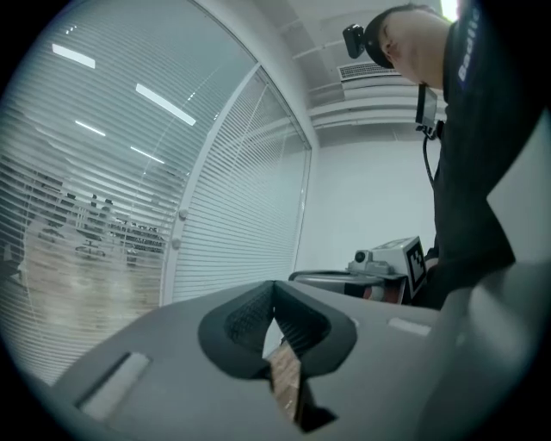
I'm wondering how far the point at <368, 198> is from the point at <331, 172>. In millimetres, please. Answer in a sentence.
The straight-line distance between the point at <331, 172> and the point at <368, 198> is 404 millimetres.
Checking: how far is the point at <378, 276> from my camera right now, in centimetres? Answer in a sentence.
The camera sees the point at <378, 276> at a depth of 10.9 centimetres.
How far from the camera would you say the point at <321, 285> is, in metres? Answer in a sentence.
The point at <321, 285> appears at a camera distance of 0.103 metres.
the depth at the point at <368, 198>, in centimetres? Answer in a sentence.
The camera sees the point at <368, 198> at a depth of 93.5 centimetres.
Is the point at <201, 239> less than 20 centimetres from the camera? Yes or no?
No.
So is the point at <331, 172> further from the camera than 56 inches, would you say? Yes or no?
No.
